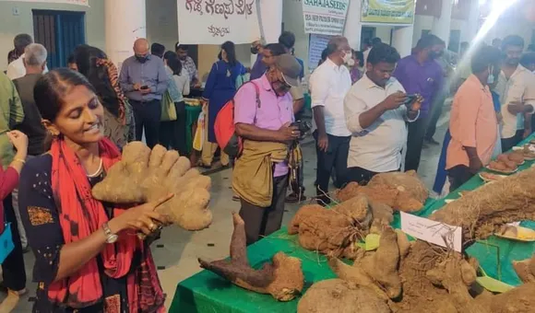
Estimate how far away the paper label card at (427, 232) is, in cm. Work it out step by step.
Endpoints: (400, 223), (462, 240)
Real span ≈ 20.0 cm
Span in the image = √((462 - 400)² + (240 - 223)²) = 64 px
Focal length ≈ 510 px
Distance from the camera = focal length · real span / span in the image = 510 · 20.0 / 64 = 159.4 cm
